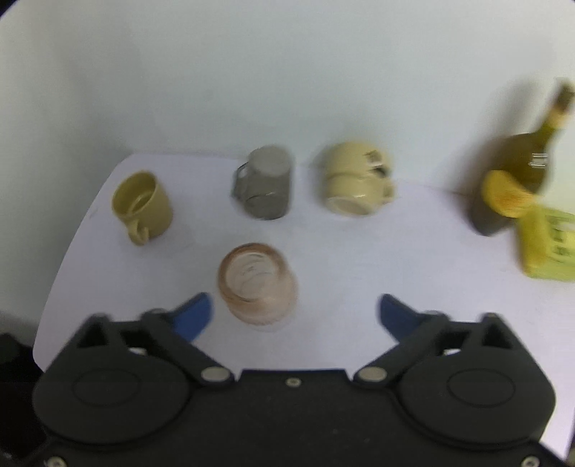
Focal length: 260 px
Please tell me the depth of the cream mug at pixel x=356, y=183 as seen from the camera. (Use "unknown" if it's out of view.)

~0.316m

At which pixel can you see a dark green bottle, and how far away, in m? (Use "unknown" if it's out of view.)

x=518, y=169, 0.238m

